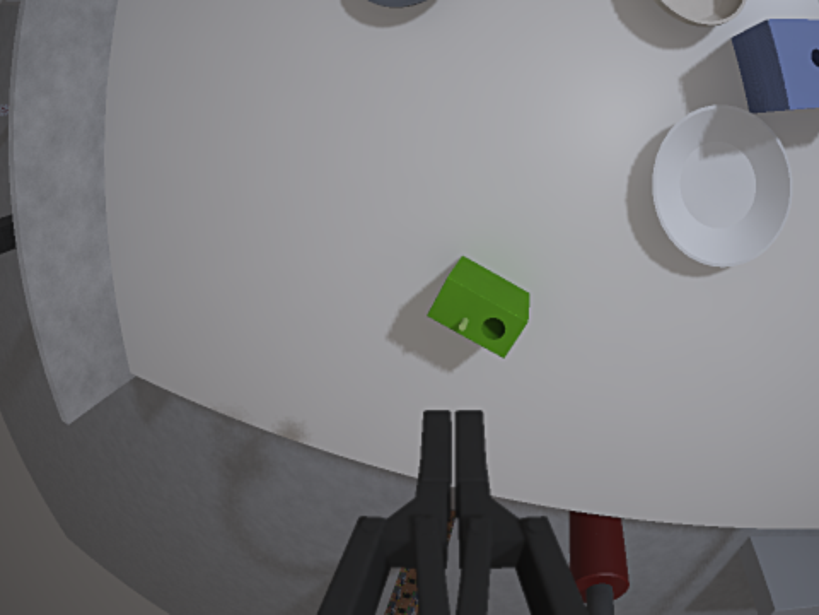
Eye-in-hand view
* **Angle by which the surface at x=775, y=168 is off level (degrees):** 35
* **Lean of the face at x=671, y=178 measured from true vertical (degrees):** 58
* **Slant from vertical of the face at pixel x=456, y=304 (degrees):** 90
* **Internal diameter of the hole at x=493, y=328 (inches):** 0.7
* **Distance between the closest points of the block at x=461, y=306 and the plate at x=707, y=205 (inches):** 5.2
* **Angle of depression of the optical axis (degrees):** 63
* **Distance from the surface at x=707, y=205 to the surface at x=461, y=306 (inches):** 9.3
